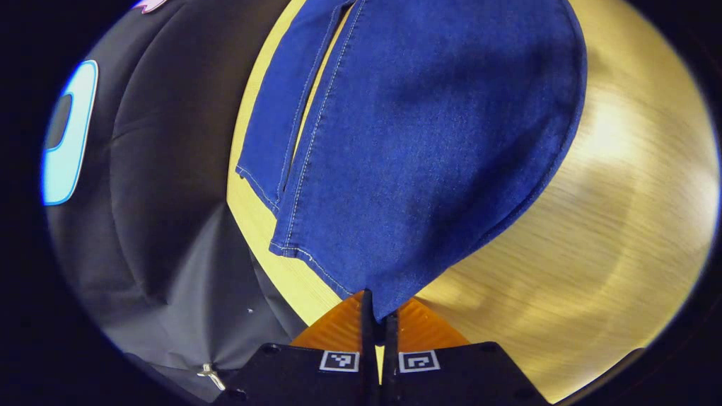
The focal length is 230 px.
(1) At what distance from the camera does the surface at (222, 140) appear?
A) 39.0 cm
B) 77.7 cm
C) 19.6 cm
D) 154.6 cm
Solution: A)
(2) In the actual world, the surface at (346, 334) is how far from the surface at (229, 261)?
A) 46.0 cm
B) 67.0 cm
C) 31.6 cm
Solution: A)
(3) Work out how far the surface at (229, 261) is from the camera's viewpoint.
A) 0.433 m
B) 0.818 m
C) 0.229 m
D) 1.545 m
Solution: A)
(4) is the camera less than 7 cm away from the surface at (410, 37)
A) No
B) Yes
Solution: A)
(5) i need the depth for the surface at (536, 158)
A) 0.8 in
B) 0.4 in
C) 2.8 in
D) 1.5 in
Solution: C)
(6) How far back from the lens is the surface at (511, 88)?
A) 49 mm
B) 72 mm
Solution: B)
